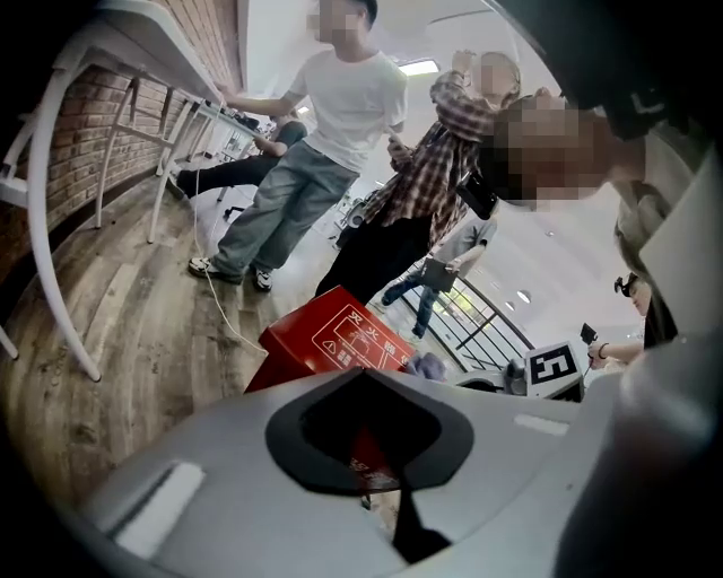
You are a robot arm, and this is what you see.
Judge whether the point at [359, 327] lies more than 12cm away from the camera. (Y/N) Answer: Y
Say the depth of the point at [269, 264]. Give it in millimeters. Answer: The depth is 949mm.
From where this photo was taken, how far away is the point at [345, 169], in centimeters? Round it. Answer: Depth: 72cm.
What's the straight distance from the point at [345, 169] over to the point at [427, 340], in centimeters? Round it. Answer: Just about 221cm.
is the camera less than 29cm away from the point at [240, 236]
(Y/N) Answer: N
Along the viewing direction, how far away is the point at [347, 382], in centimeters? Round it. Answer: It's about 9cm away.
